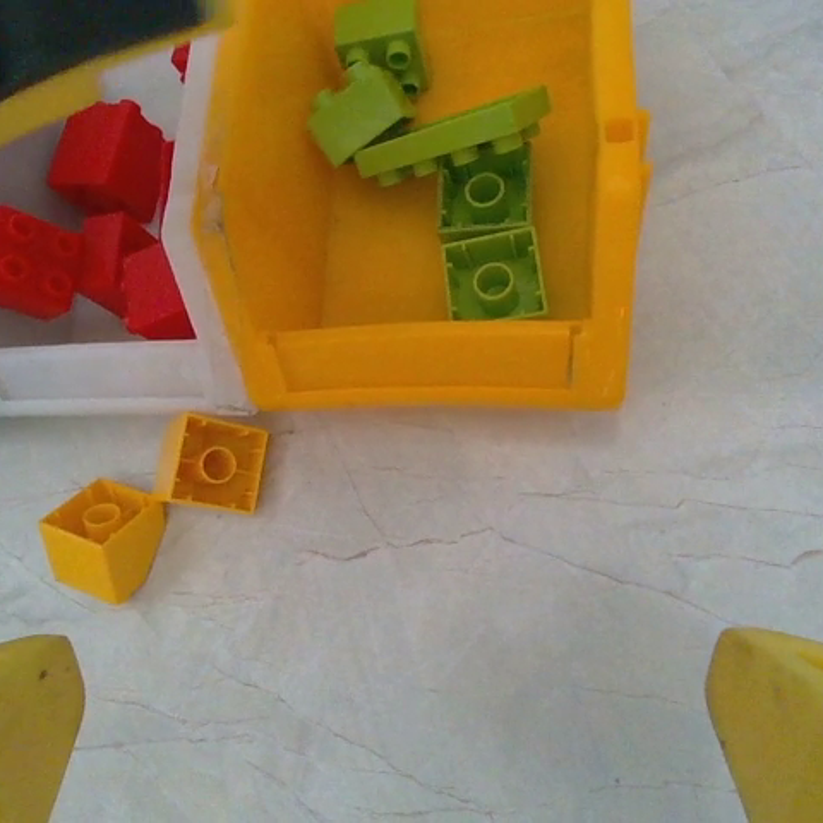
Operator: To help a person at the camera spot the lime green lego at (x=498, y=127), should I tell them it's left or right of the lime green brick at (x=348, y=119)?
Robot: right
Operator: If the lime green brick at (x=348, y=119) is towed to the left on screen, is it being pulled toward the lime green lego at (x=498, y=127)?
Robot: no
